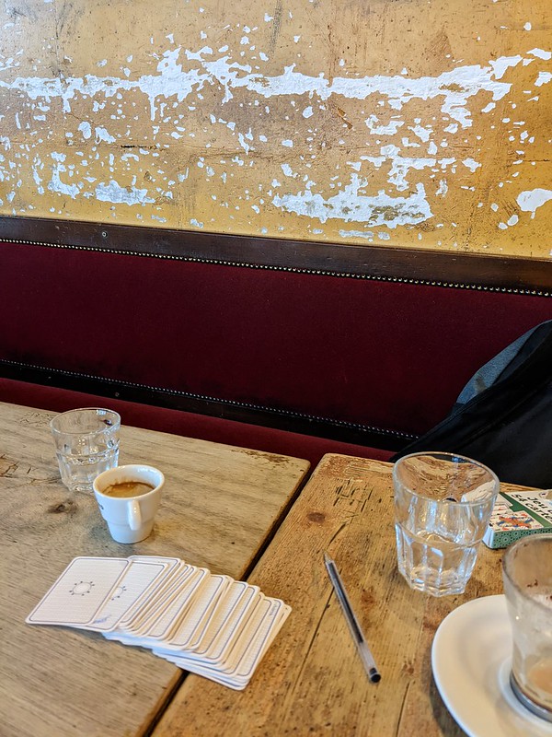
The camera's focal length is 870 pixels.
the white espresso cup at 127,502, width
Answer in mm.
63 mm
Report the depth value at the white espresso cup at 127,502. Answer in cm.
68.7 cm
